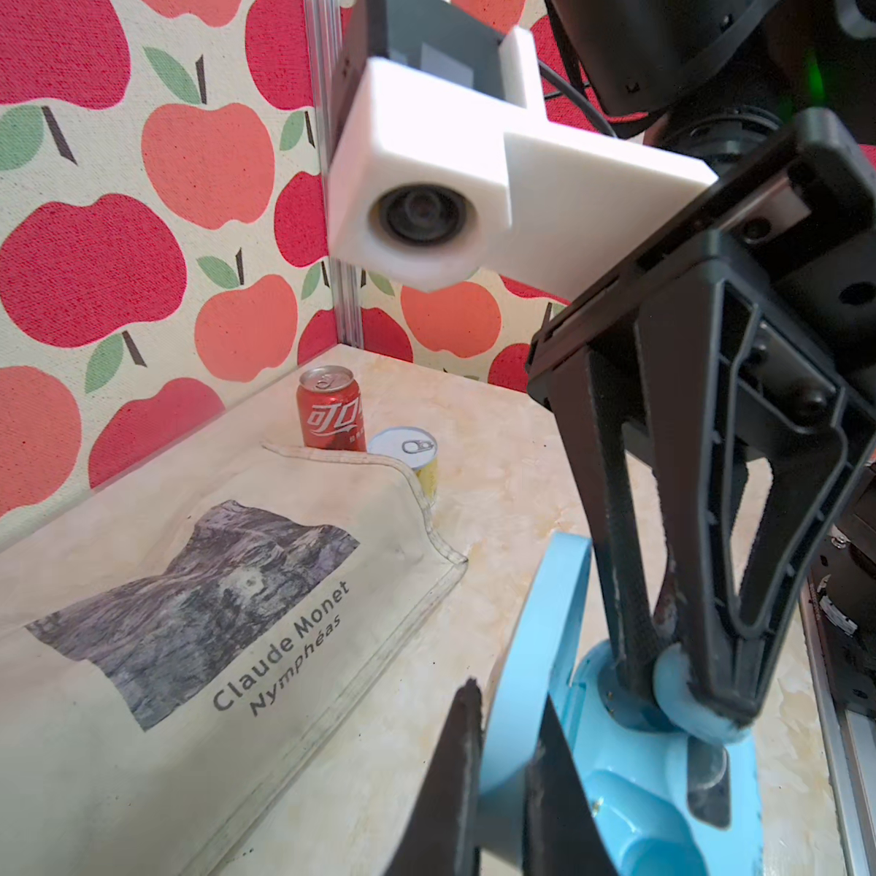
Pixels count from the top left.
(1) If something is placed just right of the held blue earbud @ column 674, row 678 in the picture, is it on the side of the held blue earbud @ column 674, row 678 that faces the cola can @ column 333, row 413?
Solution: no
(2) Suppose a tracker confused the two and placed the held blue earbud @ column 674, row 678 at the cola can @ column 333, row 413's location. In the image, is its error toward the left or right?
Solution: left
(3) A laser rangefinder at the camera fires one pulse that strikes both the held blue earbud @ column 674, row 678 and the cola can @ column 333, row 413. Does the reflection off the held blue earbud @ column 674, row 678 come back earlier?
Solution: yes
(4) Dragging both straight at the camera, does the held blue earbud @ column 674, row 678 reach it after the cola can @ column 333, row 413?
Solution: no
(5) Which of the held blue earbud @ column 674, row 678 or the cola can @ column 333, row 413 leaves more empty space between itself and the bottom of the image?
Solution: the cola can
